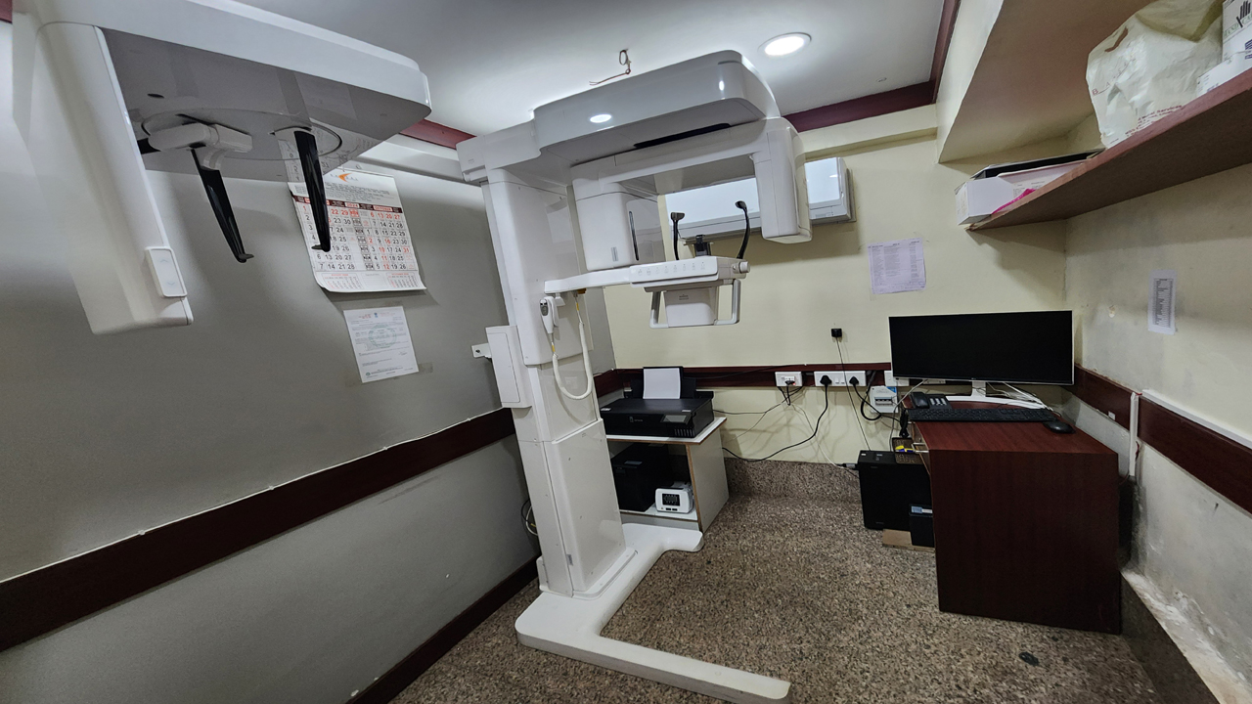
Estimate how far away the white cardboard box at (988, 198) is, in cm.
171.4
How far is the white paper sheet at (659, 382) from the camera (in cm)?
255.1
